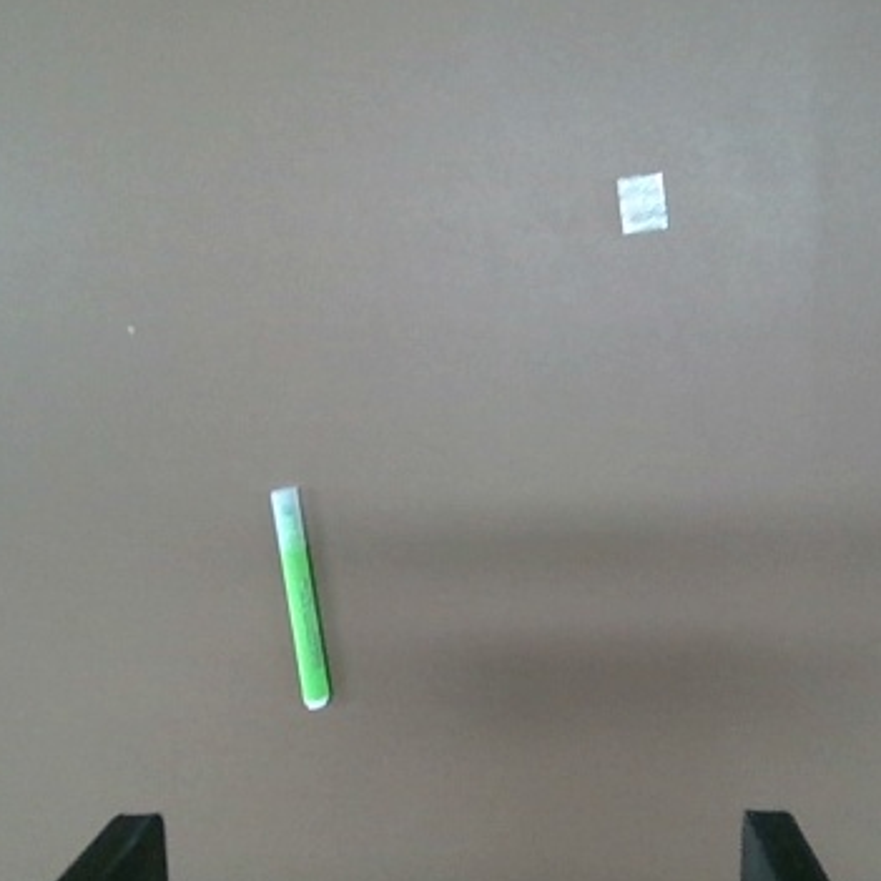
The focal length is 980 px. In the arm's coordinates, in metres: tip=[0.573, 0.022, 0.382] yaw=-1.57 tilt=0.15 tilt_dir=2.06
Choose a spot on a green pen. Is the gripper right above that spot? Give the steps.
Green pen: pixel (284, 503)
Where the gripper would land: (592, 465)
Offset right in the picture ~ -0.178 m
Offset up in the picture ~ -0.022 m
Picture right, in the arm's axes = (cos(yaw), sin(yaw)) = (cos(-1.57), sin(-1.57)) = (0.001, -1.000)
Picture up, in the arm's axes = (-sin(yaw), cos(yaw)) = (1.000, 0.001)
Move = offset right * picture right + offset up * picture up = -0.178 * (0.001, -1.000) + (-0.022) * (1.000, 0.001) = (-0.022, 0.178) m
Goal = tip + move = (0.573, 0.022) + (-0.022, 0.178) = (0.551, 0.200) m
Distance to move = sqrt((-0.022)**2 + 0.178**2) = 0.179 m
Lined up (within 0.02 m)? 0.179 >= 0.02, so no
